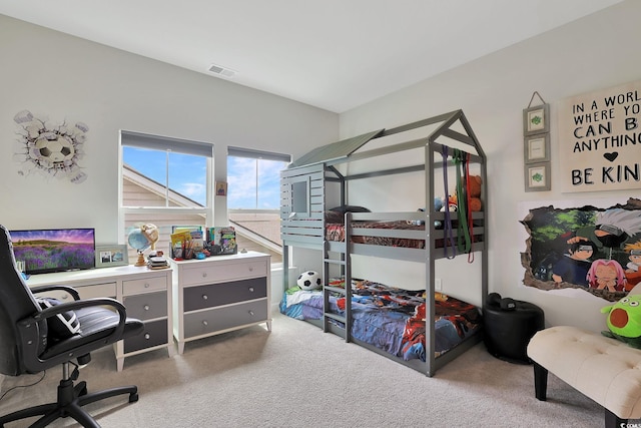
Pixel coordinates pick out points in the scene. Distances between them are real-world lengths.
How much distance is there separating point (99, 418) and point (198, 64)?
2.83m

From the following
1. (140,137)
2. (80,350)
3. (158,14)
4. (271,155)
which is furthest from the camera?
(271,155)

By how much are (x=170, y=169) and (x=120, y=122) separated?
22.9 inches

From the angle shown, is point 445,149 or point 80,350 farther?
point 445,149

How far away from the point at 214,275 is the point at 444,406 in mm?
1925

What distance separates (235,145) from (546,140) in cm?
287

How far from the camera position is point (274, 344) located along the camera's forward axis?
8.32 ft

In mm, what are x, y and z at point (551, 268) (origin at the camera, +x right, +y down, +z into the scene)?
(1808, 424, 2324)

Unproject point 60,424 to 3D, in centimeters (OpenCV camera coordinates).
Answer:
(-137, 111, 157)

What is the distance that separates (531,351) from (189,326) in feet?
7.91

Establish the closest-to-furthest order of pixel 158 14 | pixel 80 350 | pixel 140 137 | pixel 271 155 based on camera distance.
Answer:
pixel 80 350
pixel 158 14
pixel 140 137
pixel 271 155

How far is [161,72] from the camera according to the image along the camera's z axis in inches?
111

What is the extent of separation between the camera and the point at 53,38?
236 centimetres

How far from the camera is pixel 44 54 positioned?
2.33 meters

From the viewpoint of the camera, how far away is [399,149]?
2.27 metres

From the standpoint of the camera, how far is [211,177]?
318cm

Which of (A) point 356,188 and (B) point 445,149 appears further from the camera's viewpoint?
(A) point 356,188

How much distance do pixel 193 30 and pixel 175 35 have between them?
0.19m

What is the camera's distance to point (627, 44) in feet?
6.58

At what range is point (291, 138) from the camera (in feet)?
12.2

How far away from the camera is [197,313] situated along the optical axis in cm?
248

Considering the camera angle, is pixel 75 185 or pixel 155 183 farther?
pixel 155 183

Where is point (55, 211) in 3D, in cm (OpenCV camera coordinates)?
(-211, -2, 237)
